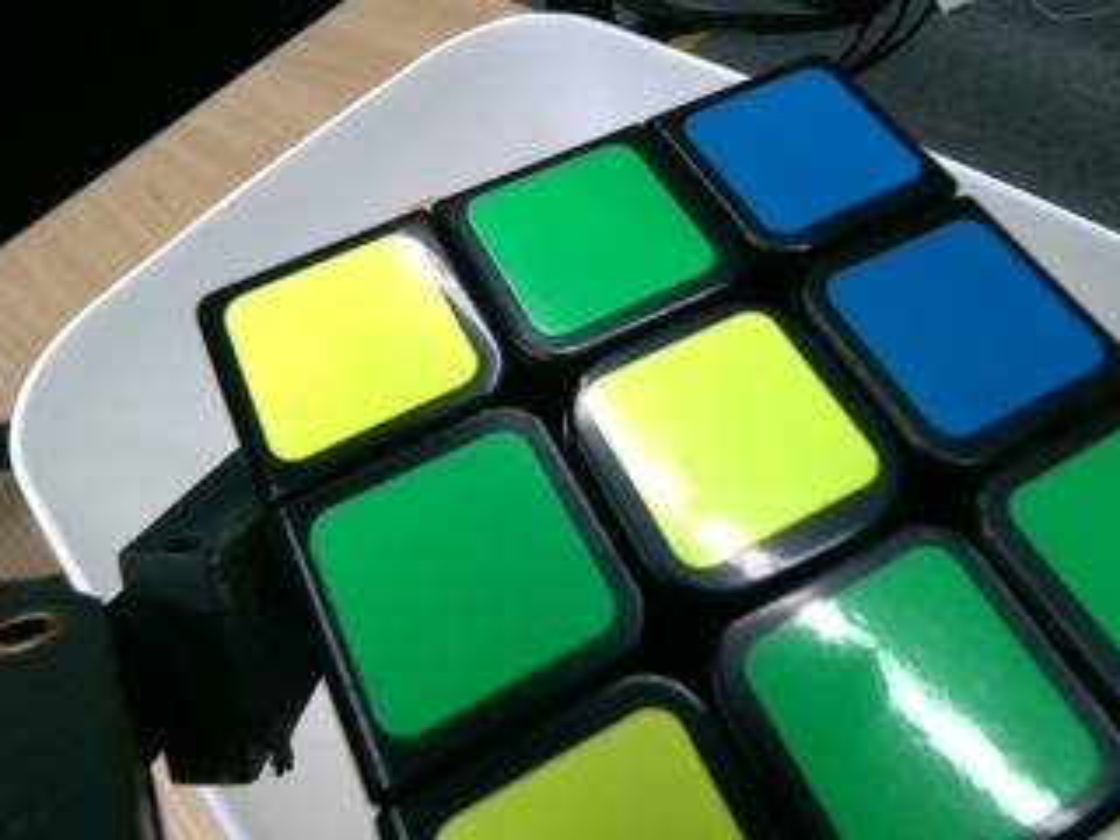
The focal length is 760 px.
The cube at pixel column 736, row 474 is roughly 2.3 cm across.
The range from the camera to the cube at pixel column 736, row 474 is 6.6 cm.
